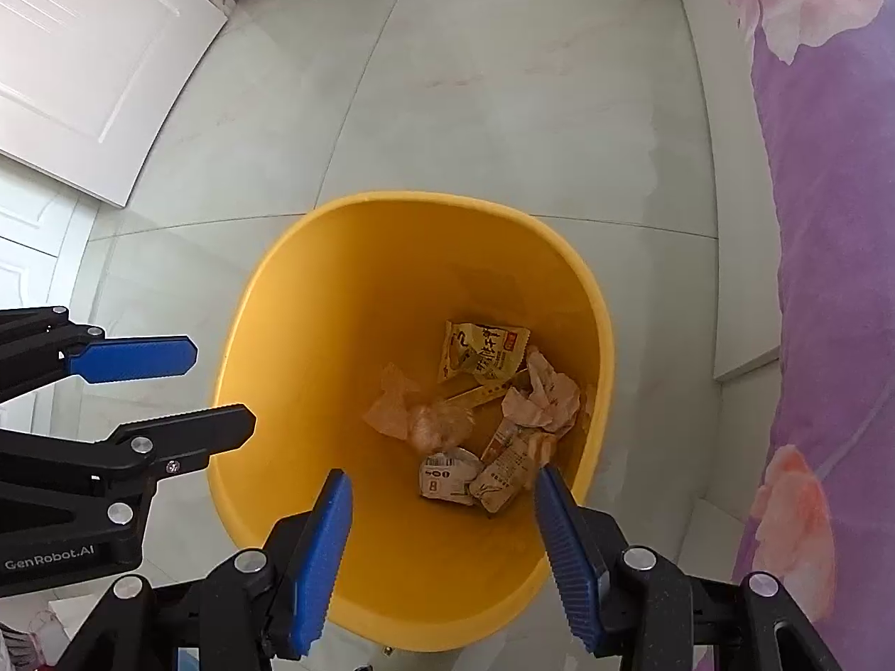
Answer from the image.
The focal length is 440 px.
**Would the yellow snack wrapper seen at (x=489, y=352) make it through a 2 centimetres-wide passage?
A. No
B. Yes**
A. No

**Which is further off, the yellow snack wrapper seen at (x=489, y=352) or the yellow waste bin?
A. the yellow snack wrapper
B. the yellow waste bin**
A. the yellow snack wrapper

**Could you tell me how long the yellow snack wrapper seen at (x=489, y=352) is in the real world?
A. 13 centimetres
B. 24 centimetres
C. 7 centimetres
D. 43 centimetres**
C. 7 centimetres

